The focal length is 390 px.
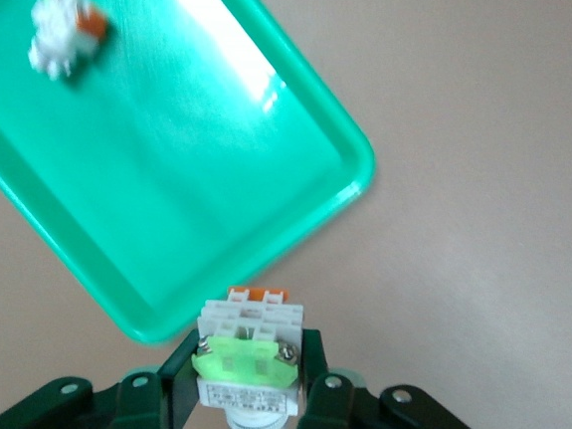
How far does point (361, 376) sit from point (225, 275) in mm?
152

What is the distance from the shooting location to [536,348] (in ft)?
1.068

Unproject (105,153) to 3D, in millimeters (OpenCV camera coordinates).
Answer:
(-152, -51, 321)

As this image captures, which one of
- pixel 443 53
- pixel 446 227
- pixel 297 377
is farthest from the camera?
pixel 446 227

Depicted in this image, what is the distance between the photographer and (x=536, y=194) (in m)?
0.305

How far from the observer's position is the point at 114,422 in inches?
3.53

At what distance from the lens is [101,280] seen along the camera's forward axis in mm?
322

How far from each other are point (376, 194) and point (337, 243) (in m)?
0.051

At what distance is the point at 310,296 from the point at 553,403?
22.9 centimetres

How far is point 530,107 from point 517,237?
10.1 centimetres

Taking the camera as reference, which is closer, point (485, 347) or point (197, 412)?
point (485, 347)

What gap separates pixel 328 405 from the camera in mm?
105

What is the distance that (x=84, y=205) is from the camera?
32.9 cm

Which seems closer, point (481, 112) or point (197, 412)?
point (481, 112)

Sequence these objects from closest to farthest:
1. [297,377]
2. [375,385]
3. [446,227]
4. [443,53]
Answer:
[297,377], [443,53], [446,227], [375,385]

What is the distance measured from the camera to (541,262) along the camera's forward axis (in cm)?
31.4

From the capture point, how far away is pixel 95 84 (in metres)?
0.312

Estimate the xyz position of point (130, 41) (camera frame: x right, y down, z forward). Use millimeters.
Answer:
(-124, -138, 305)

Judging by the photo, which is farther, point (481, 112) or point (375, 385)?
point (375, 385)

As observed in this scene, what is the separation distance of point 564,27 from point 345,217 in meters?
0.209

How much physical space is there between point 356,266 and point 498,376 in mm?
158

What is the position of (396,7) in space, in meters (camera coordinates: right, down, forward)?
(0.082, -0.154, 0.290)

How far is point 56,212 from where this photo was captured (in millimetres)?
323
